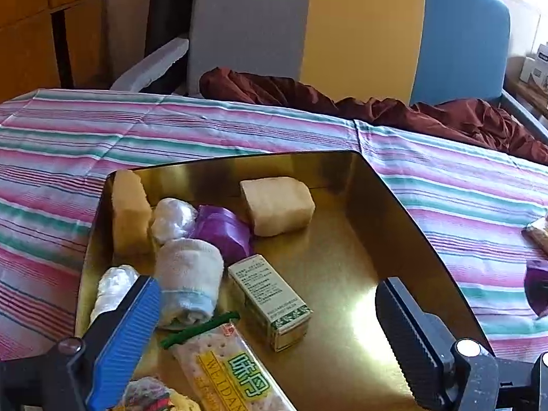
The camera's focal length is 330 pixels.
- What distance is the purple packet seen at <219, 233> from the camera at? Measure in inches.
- 10.9 in
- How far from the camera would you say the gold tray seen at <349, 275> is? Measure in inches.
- 11.4 in
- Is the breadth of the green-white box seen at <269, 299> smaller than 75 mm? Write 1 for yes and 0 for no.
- 1
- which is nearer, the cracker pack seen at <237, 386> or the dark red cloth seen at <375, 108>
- The cracker pack
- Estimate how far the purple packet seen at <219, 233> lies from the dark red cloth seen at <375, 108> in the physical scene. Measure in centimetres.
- 41.8 cm
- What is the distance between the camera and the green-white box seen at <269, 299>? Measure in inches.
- 8.9 in
